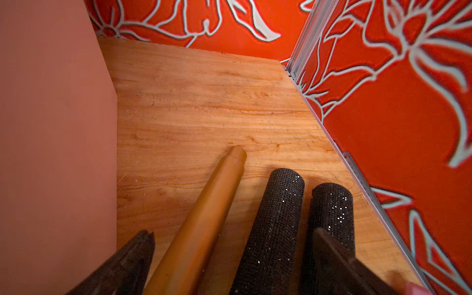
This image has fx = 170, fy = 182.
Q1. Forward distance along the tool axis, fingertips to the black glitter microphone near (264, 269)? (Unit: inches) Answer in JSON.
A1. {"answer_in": 0.4}

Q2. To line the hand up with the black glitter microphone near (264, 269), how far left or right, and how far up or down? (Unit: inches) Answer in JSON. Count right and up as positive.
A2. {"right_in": 1.0, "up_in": -1.9}

